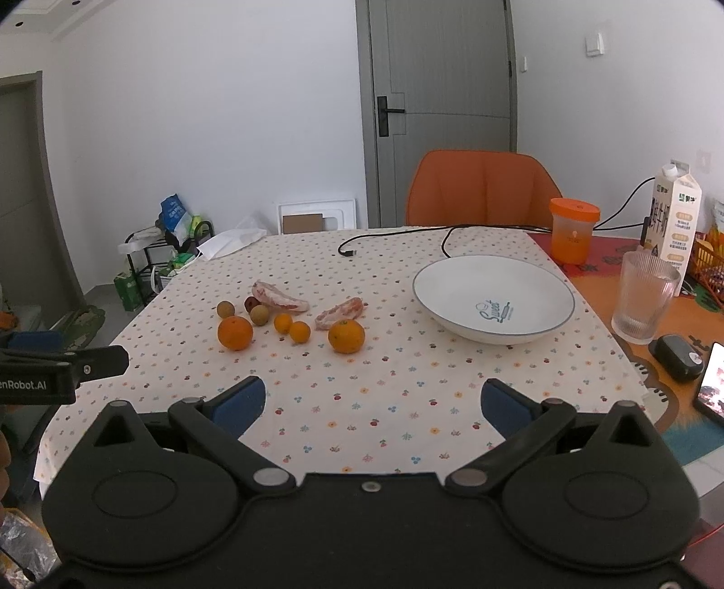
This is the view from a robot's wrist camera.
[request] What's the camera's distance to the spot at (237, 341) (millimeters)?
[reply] Roughly 361 mm
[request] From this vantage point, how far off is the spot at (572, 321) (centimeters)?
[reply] Roughly 37.8 cm
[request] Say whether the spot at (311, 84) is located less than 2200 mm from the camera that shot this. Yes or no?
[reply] Yes
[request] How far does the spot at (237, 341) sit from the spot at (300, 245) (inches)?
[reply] Roughly 13.6 in
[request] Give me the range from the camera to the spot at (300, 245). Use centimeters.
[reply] Roughly 67.0 cm
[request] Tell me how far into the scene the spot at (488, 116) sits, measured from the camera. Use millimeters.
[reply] Roughly 1608 mm
